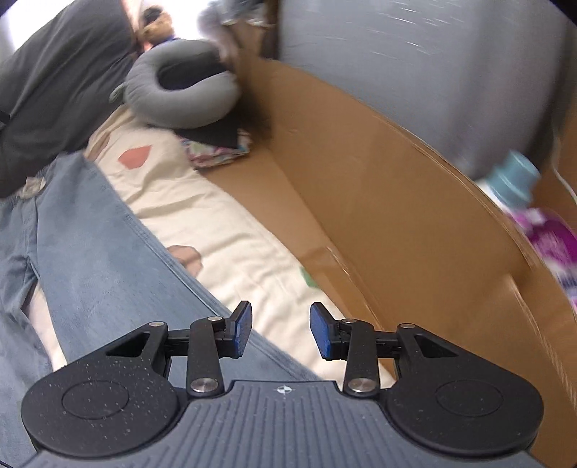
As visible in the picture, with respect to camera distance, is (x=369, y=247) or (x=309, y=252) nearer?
(x=369, y=247)

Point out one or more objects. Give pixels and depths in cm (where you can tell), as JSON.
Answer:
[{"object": "trouser leg", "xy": [94, 238], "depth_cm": 34.3}, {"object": "teal-capped bottle", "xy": [516, 180]}, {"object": "cream sheet", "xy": [202, 216], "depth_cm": 42.1}]

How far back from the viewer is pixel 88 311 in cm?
27.6

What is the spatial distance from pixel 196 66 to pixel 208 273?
492 millimetres

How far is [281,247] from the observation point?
0.40 meters

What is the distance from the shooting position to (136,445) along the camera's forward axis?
3.2 centimetres

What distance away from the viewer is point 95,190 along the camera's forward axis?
15.12 inches

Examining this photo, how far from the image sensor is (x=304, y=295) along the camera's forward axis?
349 millimetres

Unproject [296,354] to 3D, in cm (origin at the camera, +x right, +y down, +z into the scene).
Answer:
(1.4, 13.0, 29.6)

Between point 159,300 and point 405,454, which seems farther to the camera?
point 159,300

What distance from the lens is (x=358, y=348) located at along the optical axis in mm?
73

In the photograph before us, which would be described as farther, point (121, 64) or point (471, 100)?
point (121, 64)

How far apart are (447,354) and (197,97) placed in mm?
577

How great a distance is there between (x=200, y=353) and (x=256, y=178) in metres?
0.49

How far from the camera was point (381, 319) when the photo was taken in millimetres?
338

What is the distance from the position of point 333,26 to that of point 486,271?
400 mm

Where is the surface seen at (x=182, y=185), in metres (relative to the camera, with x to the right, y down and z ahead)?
(-0.190, -0.106, 0.462)

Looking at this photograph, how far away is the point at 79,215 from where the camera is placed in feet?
1.18
